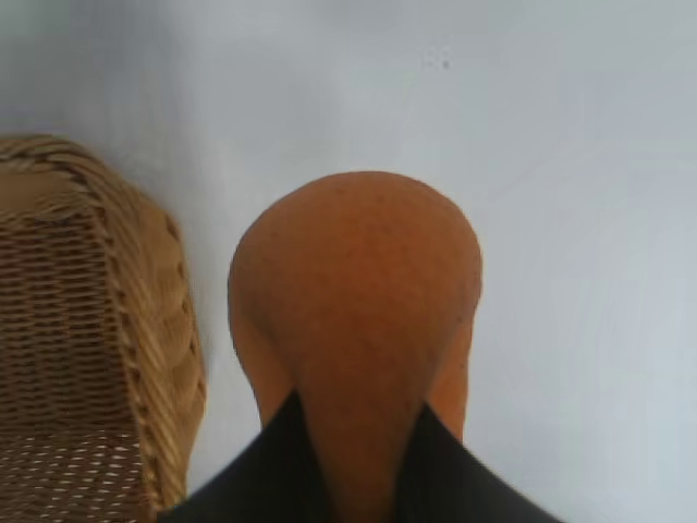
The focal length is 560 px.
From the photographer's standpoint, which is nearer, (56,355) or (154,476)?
(154,476)

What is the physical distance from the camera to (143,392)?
21.9 centimetres

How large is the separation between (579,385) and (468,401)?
0.056m

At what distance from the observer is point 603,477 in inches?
11.39

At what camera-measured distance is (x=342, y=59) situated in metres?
0.282

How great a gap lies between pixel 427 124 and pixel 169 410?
0.177 meters

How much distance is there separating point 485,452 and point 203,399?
0.498 ft

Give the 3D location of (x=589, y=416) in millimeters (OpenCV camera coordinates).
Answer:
(121, 85, 287)

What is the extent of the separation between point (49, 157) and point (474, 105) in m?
0.189

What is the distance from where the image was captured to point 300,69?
0.285 metres

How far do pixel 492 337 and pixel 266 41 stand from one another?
0.191 m

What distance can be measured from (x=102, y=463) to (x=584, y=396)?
0.255 metres

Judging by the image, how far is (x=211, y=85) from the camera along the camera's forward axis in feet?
0.960

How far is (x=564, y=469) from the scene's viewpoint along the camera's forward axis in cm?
29.2

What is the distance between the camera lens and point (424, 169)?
283mm

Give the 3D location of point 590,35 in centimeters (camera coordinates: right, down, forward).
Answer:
(11.2, -10.1, 26.5)

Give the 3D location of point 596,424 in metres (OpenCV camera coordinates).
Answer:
(0.124, 0.089, 0.287)

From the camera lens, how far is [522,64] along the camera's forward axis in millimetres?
271

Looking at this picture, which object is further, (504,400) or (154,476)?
(504,400)

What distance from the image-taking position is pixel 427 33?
275 millimetres
